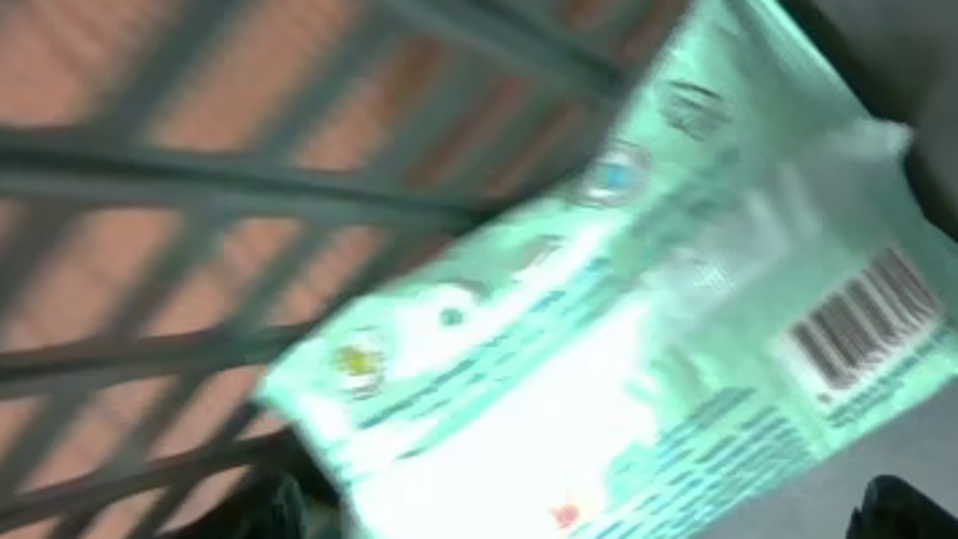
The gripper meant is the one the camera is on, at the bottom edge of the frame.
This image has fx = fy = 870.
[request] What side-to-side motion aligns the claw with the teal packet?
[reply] Right 1.5 cm.
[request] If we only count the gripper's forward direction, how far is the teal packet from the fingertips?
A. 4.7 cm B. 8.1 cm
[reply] A
